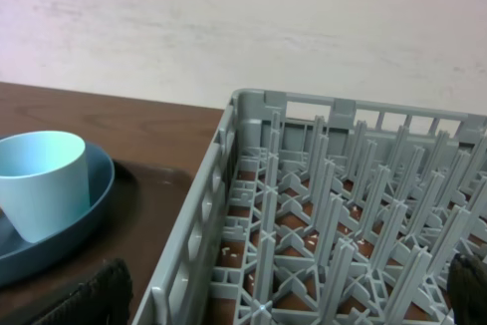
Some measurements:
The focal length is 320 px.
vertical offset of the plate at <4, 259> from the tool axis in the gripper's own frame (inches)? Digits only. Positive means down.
3.2
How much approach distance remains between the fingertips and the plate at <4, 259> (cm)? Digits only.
10.2
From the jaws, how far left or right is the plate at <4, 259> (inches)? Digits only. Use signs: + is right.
-7.6
